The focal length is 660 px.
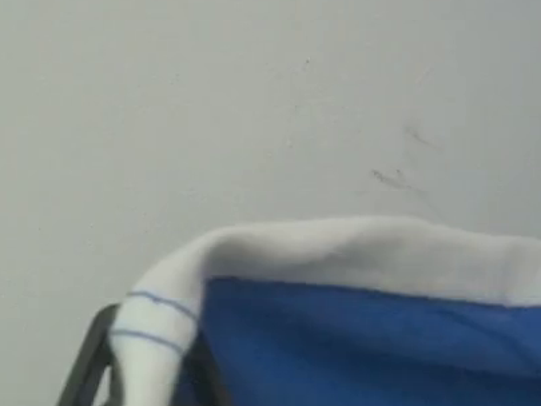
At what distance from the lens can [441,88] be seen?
0.321 metres

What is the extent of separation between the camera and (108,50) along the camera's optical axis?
0.289 m

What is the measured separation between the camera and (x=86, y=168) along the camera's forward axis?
0.983ft

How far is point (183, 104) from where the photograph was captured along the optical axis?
301mm

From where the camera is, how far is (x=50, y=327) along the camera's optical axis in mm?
316

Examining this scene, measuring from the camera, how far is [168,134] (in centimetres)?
30.3

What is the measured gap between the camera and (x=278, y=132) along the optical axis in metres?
0.312

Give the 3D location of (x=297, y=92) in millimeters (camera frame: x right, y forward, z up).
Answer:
(11, 309, 50)

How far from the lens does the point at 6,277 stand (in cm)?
30.5

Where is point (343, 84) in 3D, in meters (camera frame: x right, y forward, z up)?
(0.032, 0.312, 0.053)

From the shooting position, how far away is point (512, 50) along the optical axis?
1.058 feet

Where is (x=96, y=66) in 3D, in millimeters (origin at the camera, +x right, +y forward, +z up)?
(-78, 289, 61)
